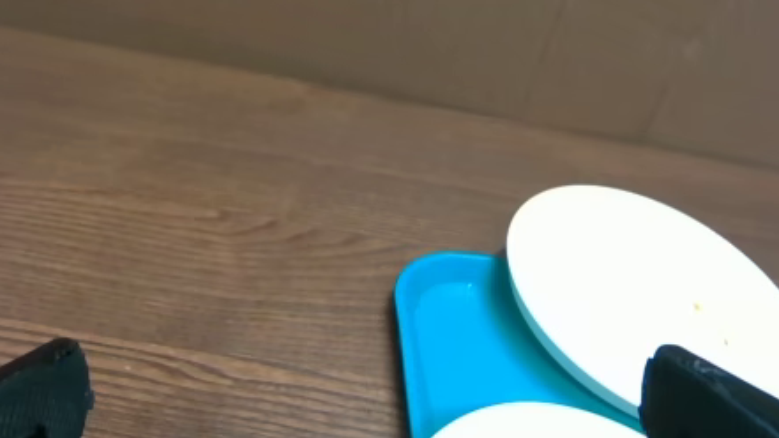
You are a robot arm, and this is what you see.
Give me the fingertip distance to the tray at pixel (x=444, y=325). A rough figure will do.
25 centimeters away.
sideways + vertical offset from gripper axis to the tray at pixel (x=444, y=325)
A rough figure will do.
Move 5 centimeters to the right and 16 centimeters down.
